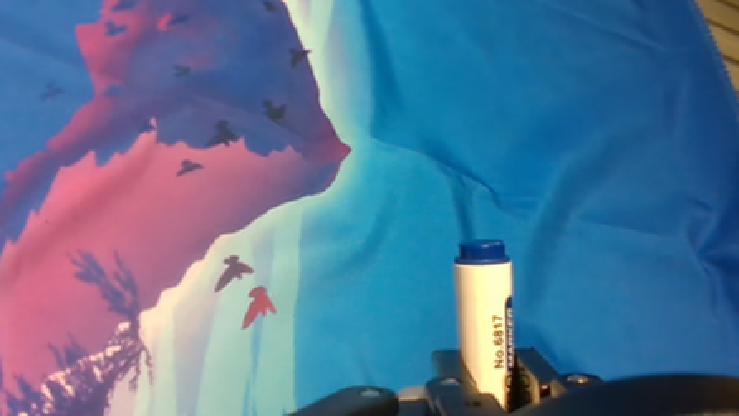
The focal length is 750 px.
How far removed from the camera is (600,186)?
0.486 metres

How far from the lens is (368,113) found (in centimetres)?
42.6

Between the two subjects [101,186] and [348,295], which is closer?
[101,186]

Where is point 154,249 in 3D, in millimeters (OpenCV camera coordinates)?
(-94, 18, 327)

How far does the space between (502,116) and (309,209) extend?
0.171 m

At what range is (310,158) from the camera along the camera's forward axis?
0.392m

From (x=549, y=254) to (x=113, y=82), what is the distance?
254 mm

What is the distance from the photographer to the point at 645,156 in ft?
1.729

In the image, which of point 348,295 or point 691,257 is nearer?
point 348,295

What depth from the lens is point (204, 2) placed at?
16.62 inches

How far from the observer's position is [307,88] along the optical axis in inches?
16.48

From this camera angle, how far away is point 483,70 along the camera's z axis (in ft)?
1.644

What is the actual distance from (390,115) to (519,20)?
6.97 inches

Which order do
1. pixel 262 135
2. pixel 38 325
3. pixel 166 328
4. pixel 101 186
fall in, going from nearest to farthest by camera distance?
pixel 38 325
pixel 166 328
pixel 101 186
pixel 262 135

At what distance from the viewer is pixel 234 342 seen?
320 millimetres

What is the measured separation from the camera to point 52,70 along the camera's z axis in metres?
0.353

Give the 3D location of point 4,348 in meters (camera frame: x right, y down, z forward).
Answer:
(-0.136, 0.052, 0.280)

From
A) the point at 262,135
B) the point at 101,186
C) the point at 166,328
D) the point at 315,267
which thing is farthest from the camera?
the point at 262,135

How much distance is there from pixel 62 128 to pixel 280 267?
11.7cm

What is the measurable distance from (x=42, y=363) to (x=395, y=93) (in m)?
0.251

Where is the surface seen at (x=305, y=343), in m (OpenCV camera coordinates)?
(-0.028, 0.060, 0.334)

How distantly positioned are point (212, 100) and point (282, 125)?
3.8 cm

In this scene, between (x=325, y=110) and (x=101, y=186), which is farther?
(x=325, y=110)
